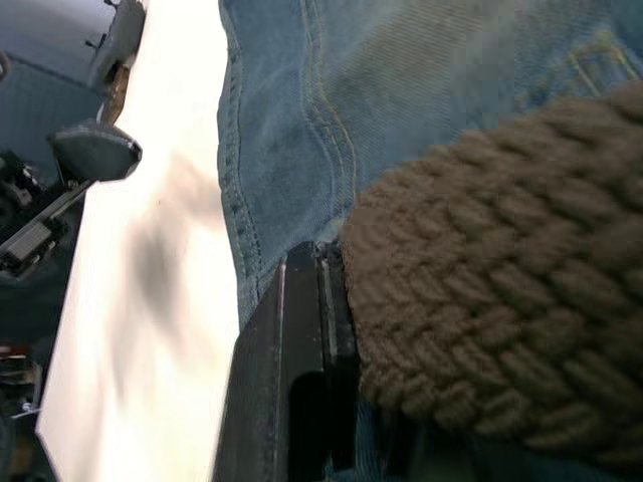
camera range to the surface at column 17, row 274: 19.4 centimetres.
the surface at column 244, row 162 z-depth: 19.7 centimetres.
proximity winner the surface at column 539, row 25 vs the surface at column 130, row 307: The surface at column 539, row 25.
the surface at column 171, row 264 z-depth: 29.2 centimetres.
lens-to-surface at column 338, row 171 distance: 14.3 centimetres.
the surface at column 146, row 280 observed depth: 33.0 centimetres.
